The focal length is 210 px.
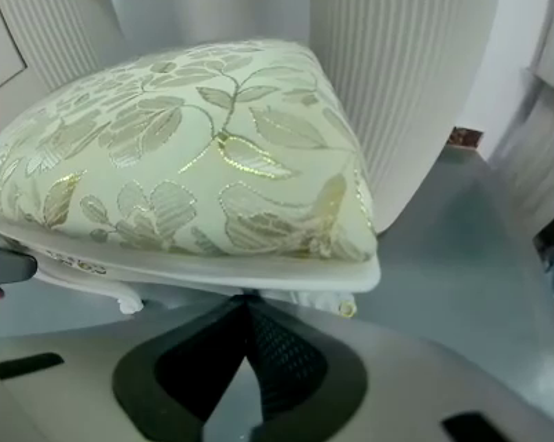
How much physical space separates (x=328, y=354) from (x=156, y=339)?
2.35 inches

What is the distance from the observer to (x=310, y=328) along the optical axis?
0.264ft

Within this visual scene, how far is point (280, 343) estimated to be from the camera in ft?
0.281

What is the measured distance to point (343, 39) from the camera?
0.232m

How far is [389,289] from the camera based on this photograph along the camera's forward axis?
446 millimetres

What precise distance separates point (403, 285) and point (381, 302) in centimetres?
7.1

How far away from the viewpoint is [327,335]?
3.00 inches

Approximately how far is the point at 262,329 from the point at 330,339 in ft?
0.120

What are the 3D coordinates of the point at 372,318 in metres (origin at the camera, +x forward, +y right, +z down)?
(0.414, 0.203, 0.206)

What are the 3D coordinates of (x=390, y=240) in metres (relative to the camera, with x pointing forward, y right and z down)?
(0.513, 0.290, 0.053)

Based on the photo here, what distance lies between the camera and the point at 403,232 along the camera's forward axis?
0.527 meters

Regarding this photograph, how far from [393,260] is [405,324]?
14.7cm

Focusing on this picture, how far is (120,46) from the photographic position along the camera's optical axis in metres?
0.251

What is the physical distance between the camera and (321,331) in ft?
0.259

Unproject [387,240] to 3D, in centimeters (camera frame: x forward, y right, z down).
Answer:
(51.3, 28.2, 5.3)

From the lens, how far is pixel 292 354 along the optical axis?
0.080 metres
